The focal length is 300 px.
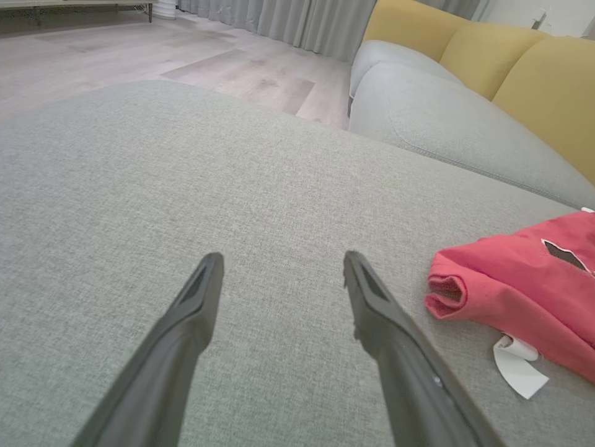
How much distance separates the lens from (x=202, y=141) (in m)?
0.292

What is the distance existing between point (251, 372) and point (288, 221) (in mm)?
114

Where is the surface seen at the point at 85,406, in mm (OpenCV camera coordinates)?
(-92, 80, 121)

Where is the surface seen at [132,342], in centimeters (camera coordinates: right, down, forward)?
(-8.2, 5.9, 14.2)

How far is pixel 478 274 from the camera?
0.627ft

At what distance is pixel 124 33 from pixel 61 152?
236.1 centimetres

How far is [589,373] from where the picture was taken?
0.187 meters

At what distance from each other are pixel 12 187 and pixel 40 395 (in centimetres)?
14.7

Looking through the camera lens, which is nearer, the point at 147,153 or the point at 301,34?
the point at 147,153

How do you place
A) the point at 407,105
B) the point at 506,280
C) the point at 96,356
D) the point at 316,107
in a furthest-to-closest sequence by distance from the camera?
the point at 316,107 > the point at 407,105 > the point at 506,280 > the point at 96,356

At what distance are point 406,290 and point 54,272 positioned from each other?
21.4cm

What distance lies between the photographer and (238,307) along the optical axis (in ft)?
0.551

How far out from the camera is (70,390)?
12.3 cm

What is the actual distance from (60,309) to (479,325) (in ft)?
0.815

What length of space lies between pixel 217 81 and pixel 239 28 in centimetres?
213.3

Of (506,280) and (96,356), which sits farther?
(506,280)

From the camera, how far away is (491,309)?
7.11 inches

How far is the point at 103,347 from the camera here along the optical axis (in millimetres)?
137

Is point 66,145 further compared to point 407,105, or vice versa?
point 407,105

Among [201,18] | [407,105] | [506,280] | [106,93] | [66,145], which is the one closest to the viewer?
[506,280]

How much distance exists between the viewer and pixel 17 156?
219 mm

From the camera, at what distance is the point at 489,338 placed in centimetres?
19.4

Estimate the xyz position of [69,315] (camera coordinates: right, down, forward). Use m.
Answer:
(-0.115, 0.046, 0.143)
